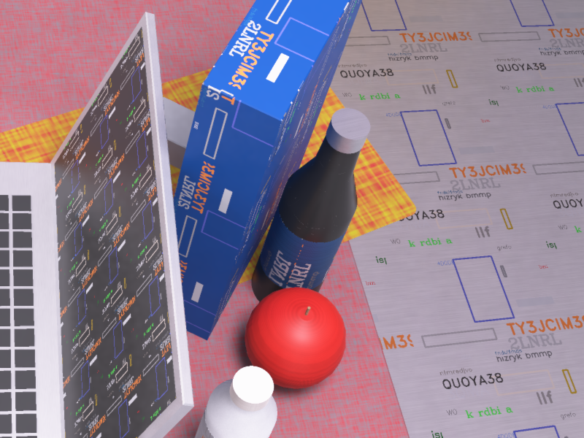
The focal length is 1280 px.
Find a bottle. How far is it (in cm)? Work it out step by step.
Position in the image: (241, 407)
Endpoints: (208, 402), (274, 402)
Span in pixels = 274 − 208 = 66 px
Real span ≈ 4.9 cm
Distance = focal length × real span / span in pixels = 1280 × 4.9 / 66 = 95.0 cm
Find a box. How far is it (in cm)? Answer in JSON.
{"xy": [251, 141], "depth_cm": 87.9}
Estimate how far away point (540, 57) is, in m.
2.701
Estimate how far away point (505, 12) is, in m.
2.755
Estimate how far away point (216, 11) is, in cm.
131.3
